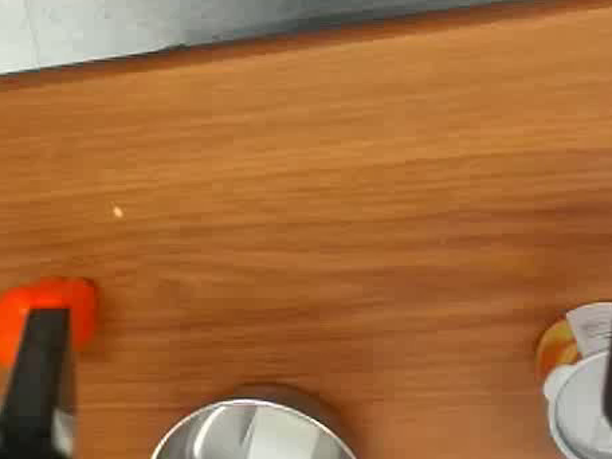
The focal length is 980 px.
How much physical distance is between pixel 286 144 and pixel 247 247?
6.0cm

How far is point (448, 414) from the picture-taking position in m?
0.53

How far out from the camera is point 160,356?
0.54 metres

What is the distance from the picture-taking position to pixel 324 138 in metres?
0.49

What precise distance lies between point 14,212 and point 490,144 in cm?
25.3

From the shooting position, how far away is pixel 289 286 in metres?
0.52

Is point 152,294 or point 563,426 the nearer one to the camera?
point 563,426

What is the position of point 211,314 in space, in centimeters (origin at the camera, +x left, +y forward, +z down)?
(5.2, 53.0, 4.6)

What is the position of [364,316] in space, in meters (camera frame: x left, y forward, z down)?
(-0.029, 0.520, 0.045)

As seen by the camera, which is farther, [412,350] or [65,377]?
[412,350]

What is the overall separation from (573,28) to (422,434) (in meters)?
0.22

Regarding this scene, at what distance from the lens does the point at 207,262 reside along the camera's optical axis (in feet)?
1.71

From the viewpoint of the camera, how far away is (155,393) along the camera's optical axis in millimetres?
550

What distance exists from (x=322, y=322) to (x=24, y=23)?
92.1 cm

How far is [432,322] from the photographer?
516mm

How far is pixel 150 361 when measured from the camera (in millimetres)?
544

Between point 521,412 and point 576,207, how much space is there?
0.366 feet

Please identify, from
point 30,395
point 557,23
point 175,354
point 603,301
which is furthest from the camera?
point 175,354

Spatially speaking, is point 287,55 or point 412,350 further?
point 412,350

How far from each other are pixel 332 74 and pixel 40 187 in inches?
6.63

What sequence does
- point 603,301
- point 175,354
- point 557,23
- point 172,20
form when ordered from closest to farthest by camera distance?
1. point 557,23
2. point 603,301
3. point 175,354
4. point 172,20

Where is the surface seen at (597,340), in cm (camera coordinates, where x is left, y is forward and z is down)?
(-12.9, 46.4, 5.0)

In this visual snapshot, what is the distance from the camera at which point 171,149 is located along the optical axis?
0.51 metres
